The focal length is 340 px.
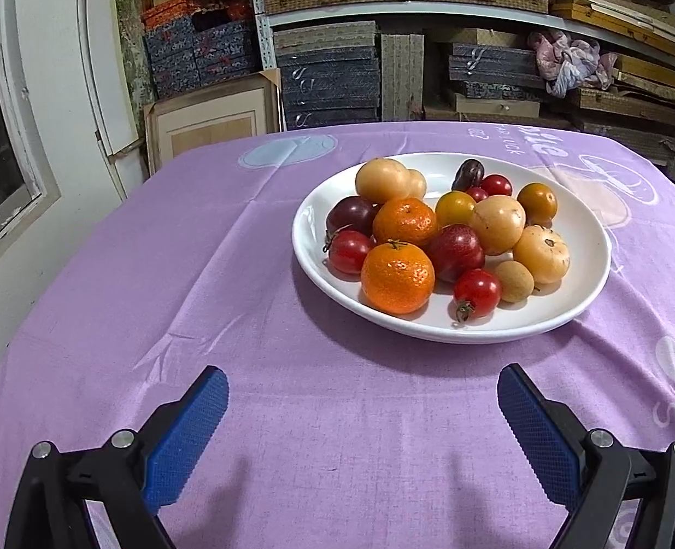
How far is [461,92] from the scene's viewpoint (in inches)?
43.15

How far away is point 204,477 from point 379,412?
106 mm

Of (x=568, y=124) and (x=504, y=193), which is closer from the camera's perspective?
(x=504, y=193)

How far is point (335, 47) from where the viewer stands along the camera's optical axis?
1.072 m

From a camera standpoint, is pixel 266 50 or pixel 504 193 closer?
pixel 504 193

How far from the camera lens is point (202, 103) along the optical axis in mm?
1167

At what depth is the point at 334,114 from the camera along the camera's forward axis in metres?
1.254

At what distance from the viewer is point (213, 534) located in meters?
0.126

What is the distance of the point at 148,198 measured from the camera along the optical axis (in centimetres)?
46.9

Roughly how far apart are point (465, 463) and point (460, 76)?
4.249ft

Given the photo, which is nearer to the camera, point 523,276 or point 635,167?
point 523,276

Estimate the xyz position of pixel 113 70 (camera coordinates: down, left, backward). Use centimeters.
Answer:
(-86.1, 98.5, -101.0)

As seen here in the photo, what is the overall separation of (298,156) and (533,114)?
110.0cm

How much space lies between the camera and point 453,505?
0.415 ft

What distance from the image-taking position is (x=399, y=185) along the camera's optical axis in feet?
0.851

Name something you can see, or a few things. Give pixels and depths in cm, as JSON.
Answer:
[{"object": "white plate", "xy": [590, 251], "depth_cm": 20.7}]

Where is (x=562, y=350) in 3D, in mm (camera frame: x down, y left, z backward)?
(50, -145, -179)

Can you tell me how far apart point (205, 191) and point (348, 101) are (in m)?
0.981
